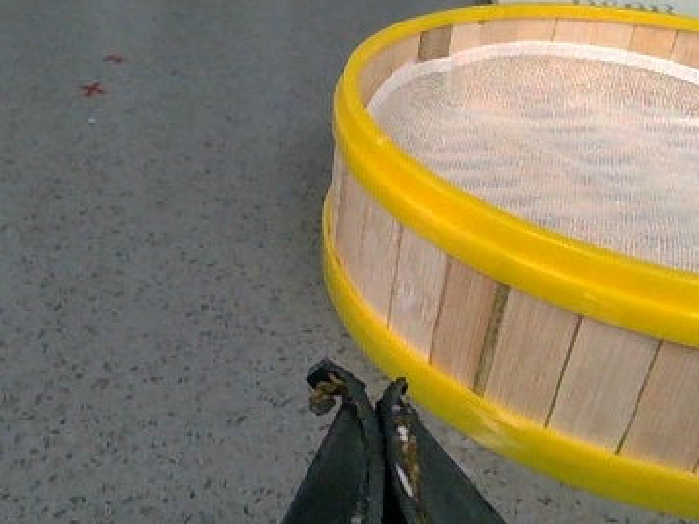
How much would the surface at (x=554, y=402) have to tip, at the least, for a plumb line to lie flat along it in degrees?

Roughly 1 degree.

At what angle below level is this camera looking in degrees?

Roughly 33 degrees.

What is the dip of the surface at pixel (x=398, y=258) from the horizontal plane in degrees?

Roughly 87 degrees.

